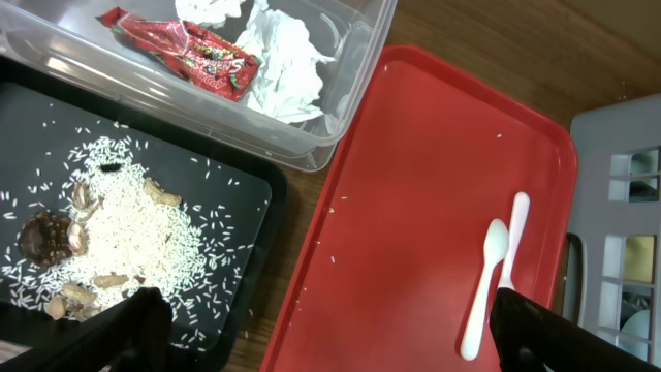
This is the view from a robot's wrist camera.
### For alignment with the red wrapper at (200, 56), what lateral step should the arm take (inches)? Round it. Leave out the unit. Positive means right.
-5

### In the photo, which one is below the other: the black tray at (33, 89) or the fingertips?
The fingertips

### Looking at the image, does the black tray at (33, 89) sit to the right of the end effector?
No

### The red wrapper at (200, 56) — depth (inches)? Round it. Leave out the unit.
12

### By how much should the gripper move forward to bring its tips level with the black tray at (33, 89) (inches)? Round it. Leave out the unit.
8

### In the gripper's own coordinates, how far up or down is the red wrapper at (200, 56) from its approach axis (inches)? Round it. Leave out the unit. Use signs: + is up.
2

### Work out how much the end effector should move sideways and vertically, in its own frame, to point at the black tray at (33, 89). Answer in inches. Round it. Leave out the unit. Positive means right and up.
(-10, 1)

